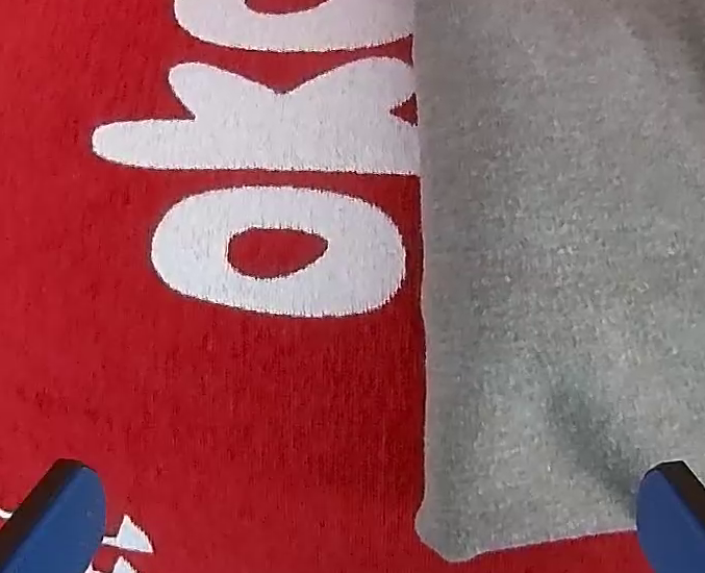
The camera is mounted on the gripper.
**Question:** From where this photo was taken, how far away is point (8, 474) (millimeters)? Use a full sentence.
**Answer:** From the lens, point (8, 474) is about 305 mm away.

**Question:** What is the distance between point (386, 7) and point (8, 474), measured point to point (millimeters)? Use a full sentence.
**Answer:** The distance separating point (386, 7) and point (8, 474) is roughly 320 mm.

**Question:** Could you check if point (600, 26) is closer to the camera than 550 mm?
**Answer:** yes

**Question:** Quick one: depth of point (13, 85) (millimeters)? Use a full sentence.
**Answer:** The range from the camera to point (13, 85) is 331 mm.

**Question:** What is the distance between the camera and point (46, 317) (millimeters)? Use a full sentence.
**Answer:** Point (46, 317) is at a depth of 306 mm.

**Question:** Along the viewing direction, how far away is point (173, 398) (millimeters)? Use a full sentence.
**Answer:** Relative to the camera, point (173, 398) sits at a depth of 294 mm.

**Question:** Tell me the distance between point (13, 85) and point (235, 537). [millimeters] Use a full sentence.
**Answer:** The distance from point (13, 85) to point (235, 537) is 283 mm.

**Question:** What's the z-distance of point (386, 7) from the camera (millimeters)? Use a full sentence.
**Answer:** In this image, the depth of point (386, 7) is roughly 307 mm.

